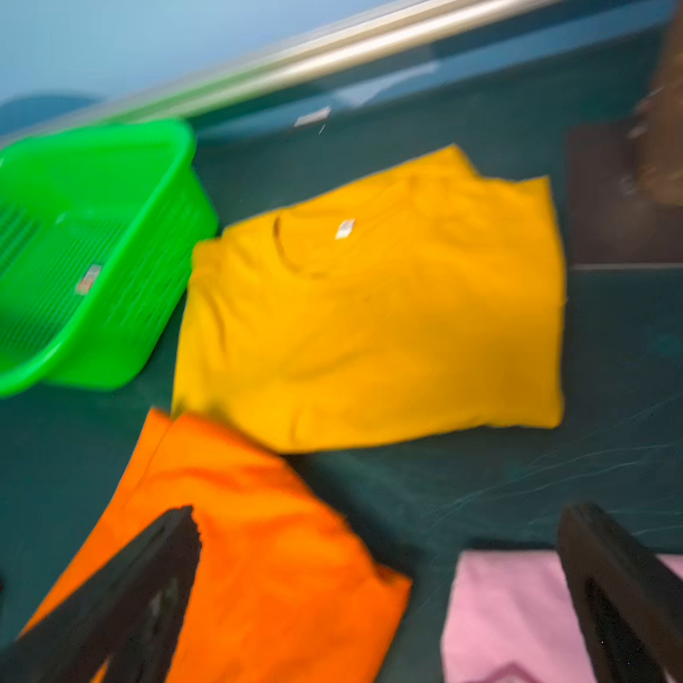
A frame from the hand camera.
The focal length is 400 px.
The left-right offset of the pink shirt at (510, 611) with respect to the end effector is 7 cm right.
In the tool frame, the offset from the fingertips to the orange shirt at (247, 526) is 8 cm left, 14 cm down and 11 cm forward.
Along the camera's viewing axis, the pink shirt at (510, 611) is 21 cm out.
